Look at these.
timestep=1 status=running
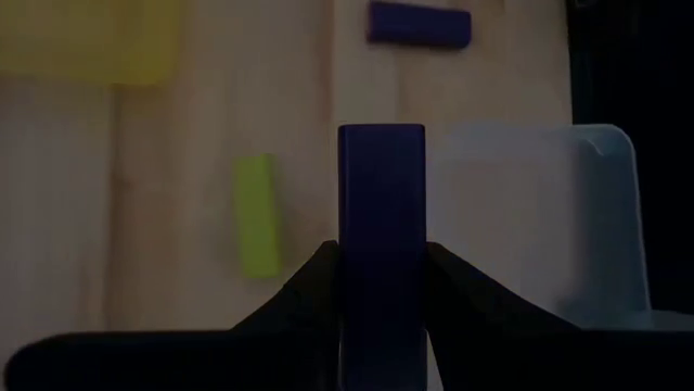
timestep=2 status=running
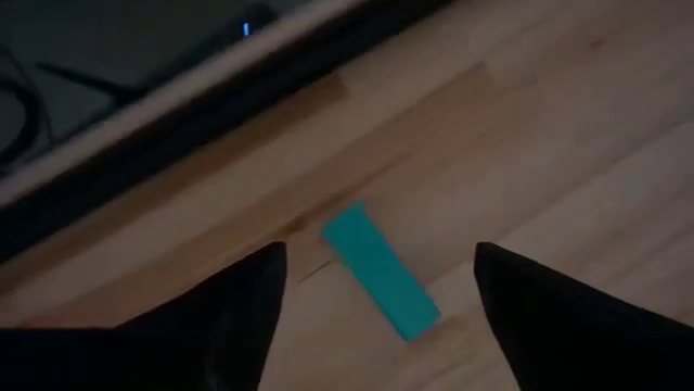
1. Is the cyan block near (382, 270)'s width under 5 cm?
Yes
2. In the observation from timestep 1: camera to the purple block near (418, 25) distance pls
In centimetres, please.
25 cm
